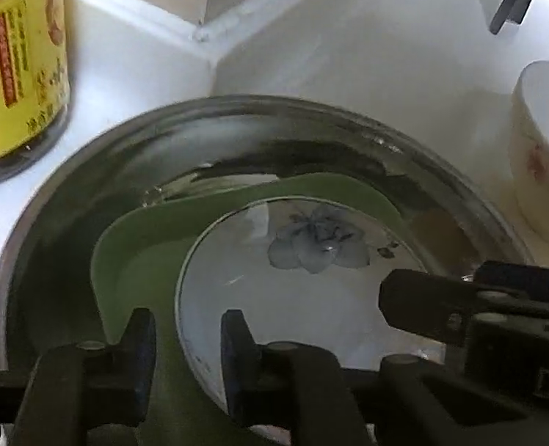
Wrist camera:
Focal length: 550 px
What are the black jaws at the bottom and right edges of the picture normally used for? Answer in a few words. Gripping and picking things up
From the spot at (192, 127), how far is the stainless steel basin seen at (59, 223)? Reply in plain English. ~7.0 centimetres
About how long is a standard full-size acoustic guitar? A standard full-size acoustic guitar is about one metre long.
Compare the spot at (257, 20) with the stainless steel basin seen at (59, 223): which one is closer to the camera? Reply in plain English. That's the stainless steel basin seen at (59, 223).
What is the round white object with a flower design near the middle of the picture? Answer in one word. Plate
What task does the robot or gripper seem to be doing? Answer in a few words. Handling dishes in a metal basin
